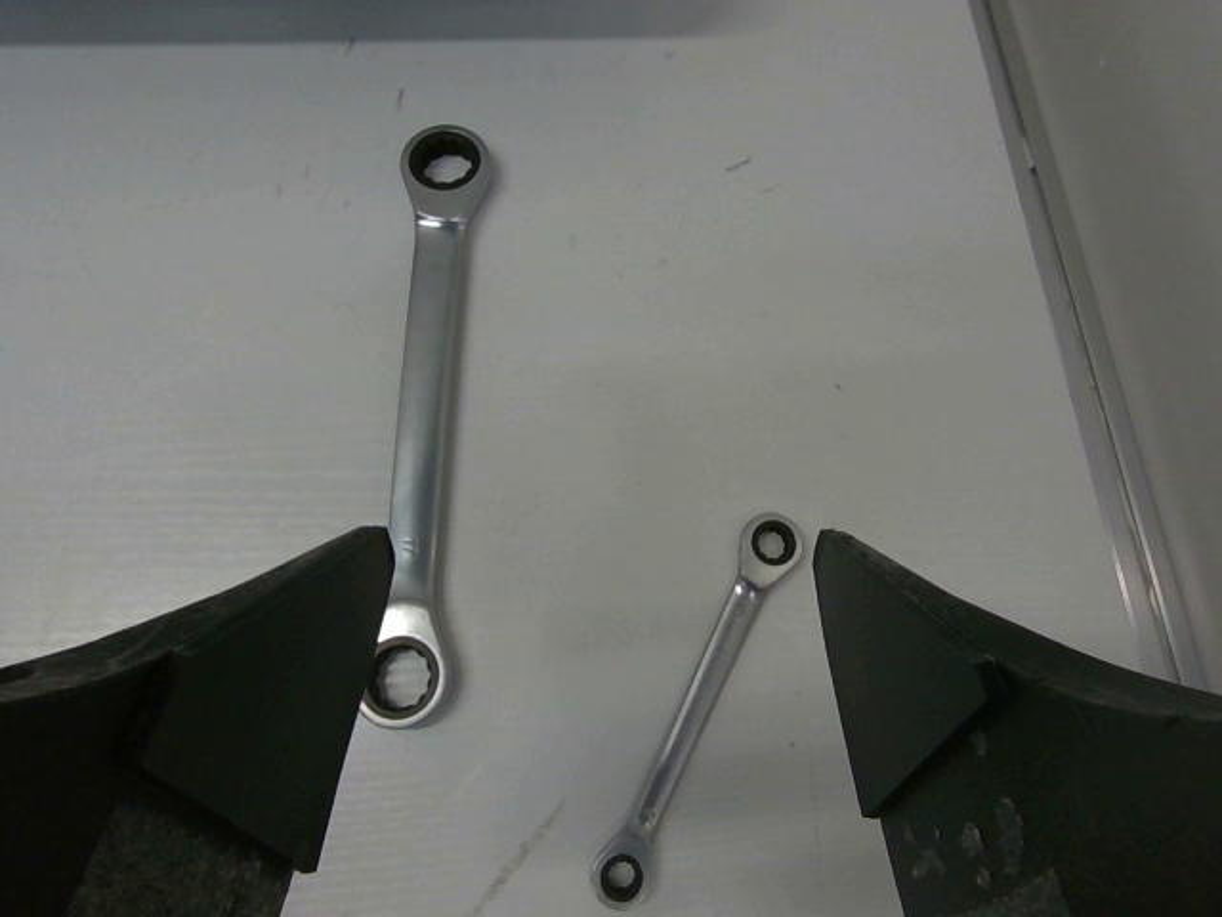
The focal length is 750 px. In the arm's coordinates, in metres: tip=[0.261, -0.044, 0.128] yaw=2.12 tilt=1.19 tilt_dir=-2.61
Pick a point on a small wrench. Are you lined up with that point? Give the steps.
Small wrench: at (770, 553)
Going straight down, the gripper lands at: (598, 615)
Offset right in the picture ≈ 0.062 m
Offset up in the picture ≈ 0.023 m
Picture right, in the arm's axes = (cos(yaw), sin(yaw)) = (cos(2.12), sin(2.12)) = (-0.522, 0.853)
Picture up, in the arm's axes = (-sin(yaw), cos(yaw)) = (-0.853, -0.522)
Move = offset right × picture right + offset up × picture up = 0.062 × (-0.522, 0.853) + 0.023 × (-0.853, -0.522) = (-0.052, 0.041) m
Target = tip + move = (0.261, -0.044) + (-0.052, 0.041) = (0.209, -0.003) m
Length of the move = √((-0.052)² + 0.041²) = 0.066 m
Lined up (within 0.02 m)? 0.066 ≥ 0.02, so no
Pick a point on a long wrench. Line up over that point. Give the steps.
Long wrench: at (443, 205)
Going straight down, the gripper lands at: (598, 615)
Offset right in the picture ≈ -0.064 m
Offset up in the picture ≈ 0.158 m
Picture right, in the arm's axes = (cos(yaw), sin(yaw)) = (cos(2.12), sin(2.12)) = (-0.522, 0.853)
Picture up, in the arm's axes = (-sin(yaw), cos(yaw)) = (-0.853, -0.522)
Move = offset right × picture right + offset up × picture up = -0.064 × (-0.522, 0.853) + 0.158 × (-0.853, -0.522) = (-0.101, -0.137) m
Target = tip + move = (0.261, -0.044) + (-0.101, -0.137) = (0.160, -0.181) m
Length of the move = √((-0.101)² + (-0.137)²) = 0.170 m
Lined up before the move (within 0.02 m)? 0.170 ≥ 0.02, so no
